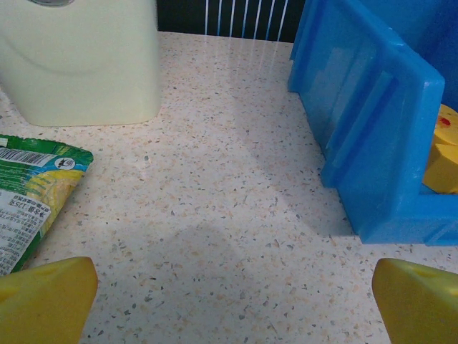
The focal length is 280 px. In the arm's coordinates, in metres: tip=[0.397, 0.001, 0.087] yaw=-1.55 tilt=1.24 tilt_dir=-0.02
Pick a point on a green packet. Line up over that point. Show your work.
Green packet: pixel (41, 171)
Spot straight below the gripper: (215, 333)
Gap right in the image ≈ -0.116 m
Gap up in the image ≈ 0.080 m
Image right, in the arm's axes = (cos(yaw), sin(yaw)) = (cos(-1.55), sin(-1.55)) = (0.021, -1.000)
Image up, in the arm's axes = (-sin(yaw), cos(yaw)) = (1.000, 0.021)
Move = gap right × image right + gap up × image up = -0.116 × (0.021, -1.000) + 0.080 × (1.000, 0.021) = (0.078, 0.118) m
Goal = tip + move = (0.397, 0.001) + (0.078, 0.118) = (0.475, 0.119) m
Distance to move = √(0.078² + 0.118²) = 0.141 m
Lined up before the move (within 0.02 m)? 0.141 ≥ 0.02, so no
